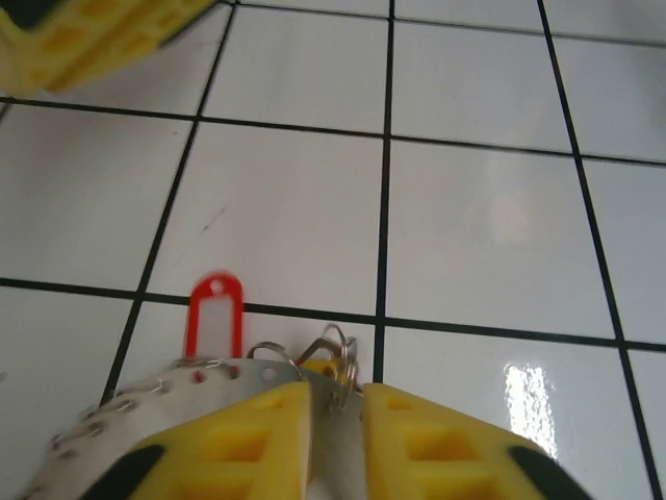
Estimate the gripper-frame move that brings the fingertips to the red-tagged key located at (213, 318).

left 49mm / down 26mm / forward 68mm

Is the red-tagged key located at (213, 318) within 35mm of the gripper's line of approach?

nope

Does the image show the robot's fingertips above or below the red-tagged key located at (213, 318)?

below

